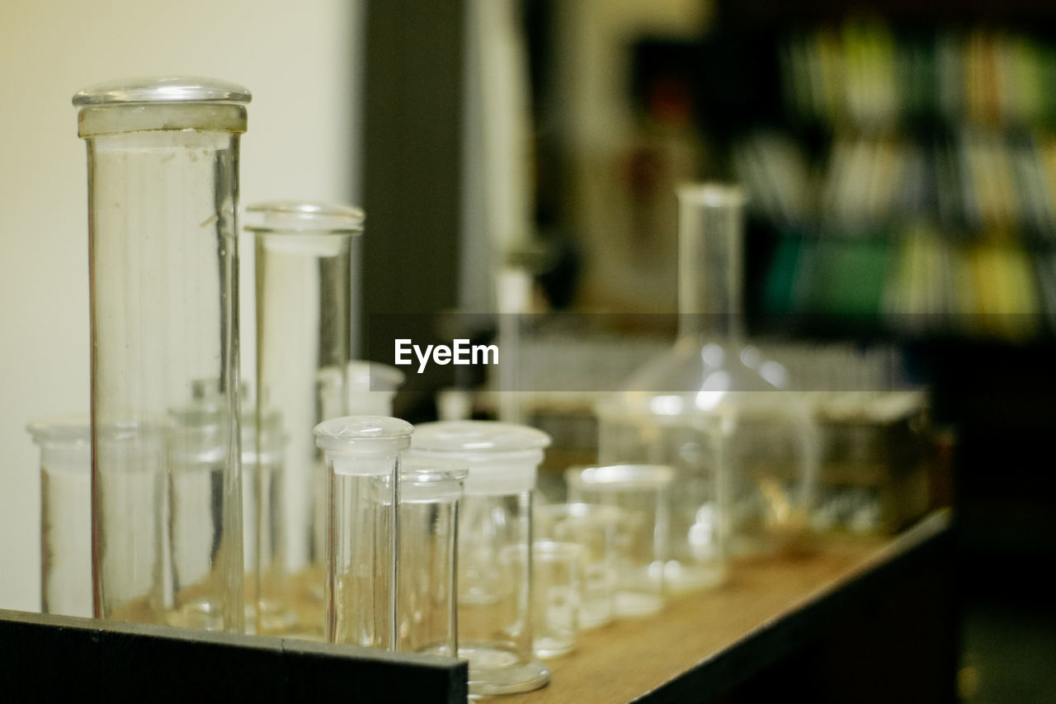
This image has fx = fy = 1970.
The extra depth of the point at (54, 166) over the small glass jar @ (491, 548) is 0.30 metres.
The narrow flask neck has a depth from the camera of 1.71 metres.
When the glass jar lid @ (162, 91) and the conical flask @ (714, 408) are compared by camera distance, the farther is the conical flask.
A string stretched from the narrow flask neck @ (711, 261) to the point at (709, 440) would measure 0.19 metres.
